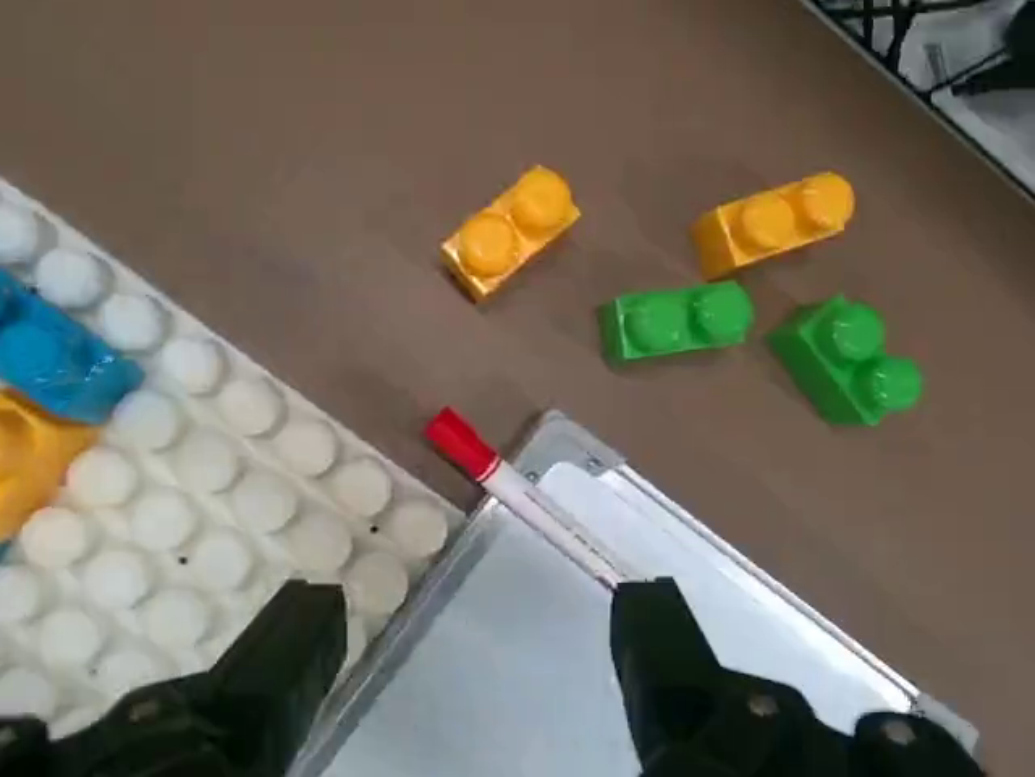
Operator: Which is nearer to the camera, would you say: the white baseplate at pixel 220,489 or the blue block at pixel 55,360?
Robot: the blue block
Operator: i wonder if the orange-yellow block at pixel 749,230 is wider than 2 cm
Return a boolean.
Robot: true
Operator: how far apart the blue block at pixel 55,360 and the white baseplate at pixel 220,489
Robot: 8.3 cm
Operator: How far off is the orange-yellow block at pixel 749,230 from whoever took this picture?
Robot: 29.3 cm
